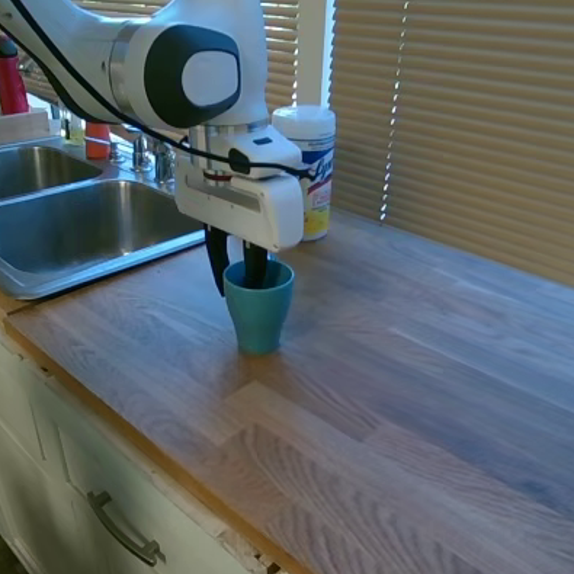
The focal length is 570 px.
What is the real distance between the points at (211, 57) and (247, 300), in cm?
27.8
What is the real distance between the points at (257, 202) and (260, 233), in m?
0.032
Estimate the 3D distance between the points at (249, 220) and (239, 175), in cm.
5.4
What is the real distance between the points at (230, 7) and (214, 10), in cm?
1.9
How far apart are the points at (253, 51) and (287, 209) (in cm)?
15.3
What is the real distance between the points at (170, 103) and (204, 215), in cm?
20.1
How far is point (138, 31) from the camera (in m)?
0.479
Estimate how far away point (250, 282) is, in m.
0.663
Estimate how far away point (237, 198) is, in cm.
61.9
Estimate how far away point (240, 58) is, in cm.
52.1
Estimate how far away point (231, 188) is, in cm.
62.1
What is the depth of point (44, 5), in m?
0.491
